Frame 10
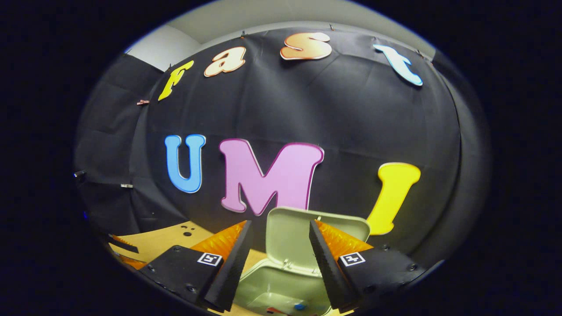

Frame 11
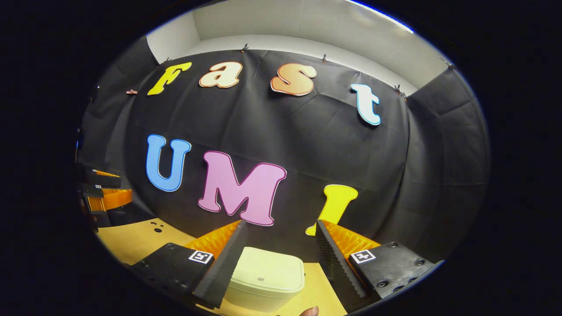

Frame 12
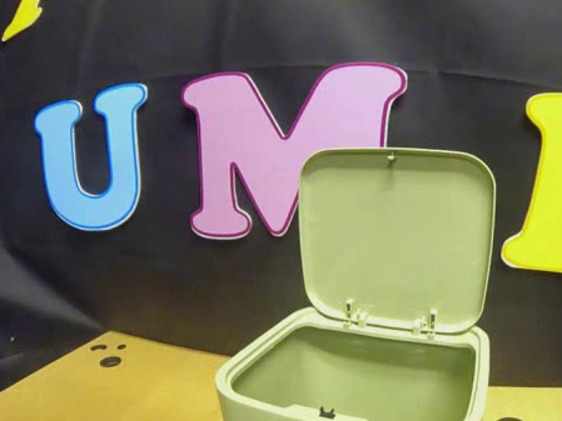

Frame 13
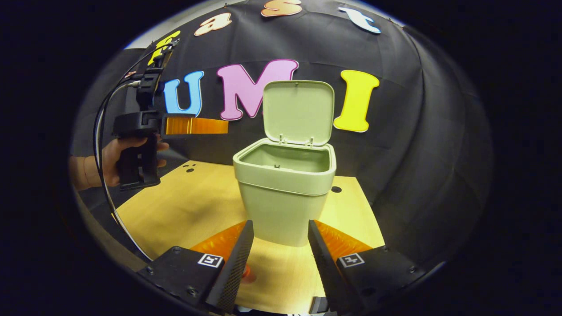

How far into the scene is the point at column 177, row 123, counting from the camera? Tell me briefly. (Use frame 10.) 50 cm, roughly.
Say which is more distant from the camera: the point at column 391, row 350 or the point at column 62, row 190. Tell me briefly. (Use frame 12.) The farther one is the point at column 62, row 190.
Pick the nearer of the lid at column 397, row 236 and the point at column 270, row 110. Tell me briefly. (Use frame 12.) That's the lid at column 397, row 236.
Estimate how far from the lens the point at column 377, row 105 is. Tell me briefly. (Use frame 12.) I'd estimate 52 cm.
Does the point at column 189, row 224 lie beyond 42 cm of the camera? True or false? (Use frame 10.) True
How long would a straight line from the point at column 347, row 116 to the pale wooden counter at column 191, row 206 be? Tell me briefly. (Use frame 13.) I'd say 75 cm.
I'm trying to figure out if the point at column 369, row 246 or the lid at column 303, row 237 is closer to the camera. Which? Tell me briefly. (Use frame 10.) It looks like the point at column 369, row 246 is nearer.
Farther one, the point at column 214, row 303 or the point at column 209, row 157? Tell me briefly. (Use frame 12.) I'd go with the point at column 214, row 303.
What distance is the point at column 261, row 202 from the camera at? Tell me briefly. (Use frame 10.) The depth is 44 cm.
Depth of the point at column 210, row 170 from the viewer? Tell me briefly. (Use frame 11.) About 52 cm.
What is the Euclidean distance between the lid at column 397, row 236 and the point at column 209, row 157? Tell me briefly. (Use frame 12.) Best guess: 38 cm.
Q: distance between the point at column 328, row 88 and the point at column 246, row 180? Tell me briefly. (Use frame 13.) Straight line: 31 cm.
